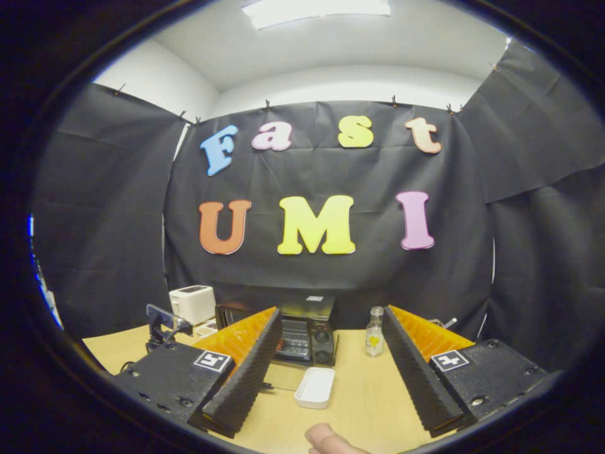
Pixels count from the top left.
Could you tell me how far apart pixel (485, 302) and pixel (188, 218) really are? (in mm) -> 1572 millimeters
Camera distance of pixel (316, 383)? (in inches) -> 12.9 inches
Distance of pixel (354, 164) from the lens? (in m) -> 0.889 meters
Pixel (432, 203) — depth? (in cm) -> 74.5 centimeters
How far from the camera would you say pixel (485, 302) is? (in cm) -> 58.1 centimeters
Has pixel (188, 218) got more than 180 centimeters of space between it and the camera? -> no
